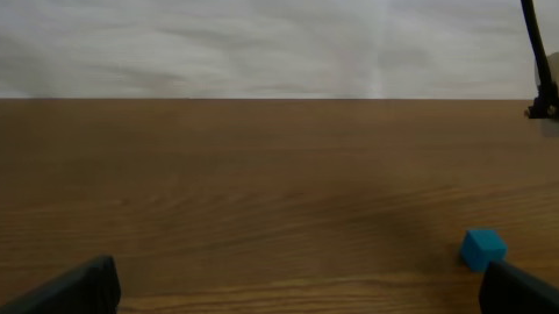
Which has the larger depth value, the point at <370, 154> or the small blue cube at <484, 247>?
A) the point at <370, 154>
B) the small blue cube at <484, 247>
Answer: A)
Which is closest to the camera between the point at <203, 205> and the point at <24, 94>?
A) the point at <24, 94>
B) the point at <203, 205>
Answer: B)
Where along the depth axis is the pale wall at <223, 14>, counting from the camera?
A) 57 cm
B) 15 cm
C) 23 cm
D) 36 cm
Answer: A)
